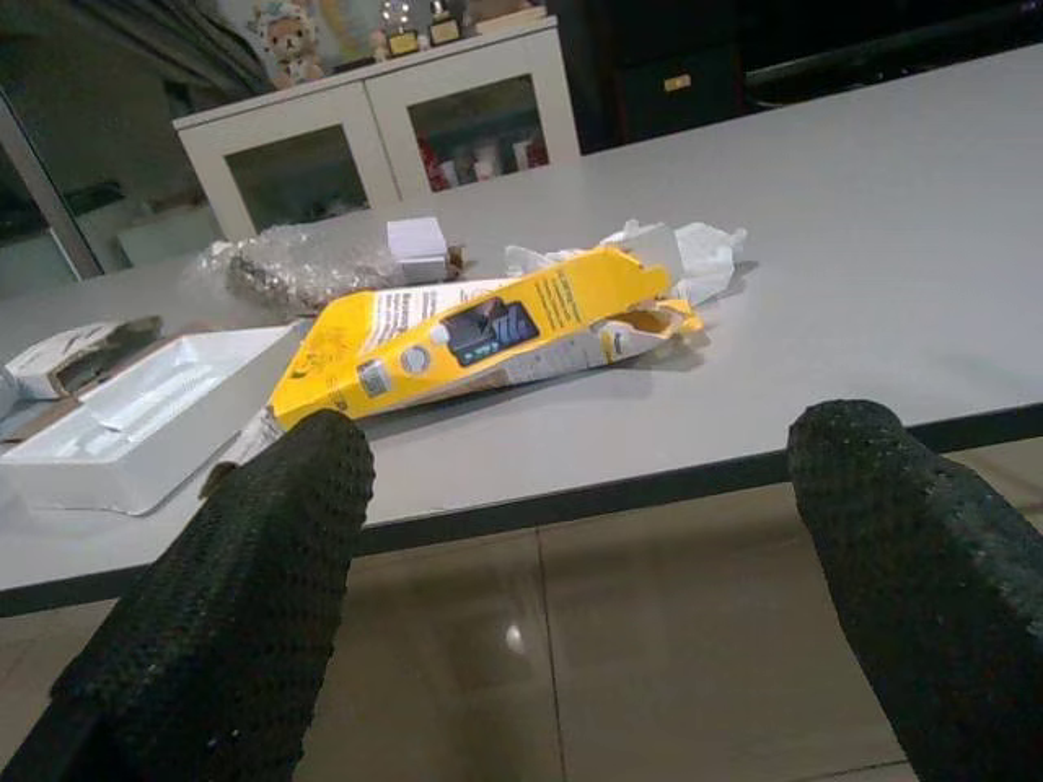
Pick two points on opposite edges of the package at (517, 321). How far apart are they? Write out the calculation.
Physical size: about 20.6 cm
Opposite edges: (285, 371), (666, 290)
Size in pixels = sqrt((666 - 285)^2 + (371 - 290)^2) = 390 px
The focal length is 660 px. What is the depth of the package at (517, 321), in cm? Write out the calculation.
Distance from the camera = focal length * physical size / size in pixels = 660 * 20.6 / 390 = 34.9 cm
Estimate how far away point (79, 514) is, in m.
0.340
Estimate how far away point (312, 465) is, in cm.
8.1
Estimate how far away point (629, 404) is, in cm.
30.9
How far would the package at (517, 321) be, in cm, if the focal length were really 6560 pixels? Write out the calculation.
Distance from the camera = focal length * physical size / size in pixels = 6560 * 20.6 / 390 = 346.5 cm
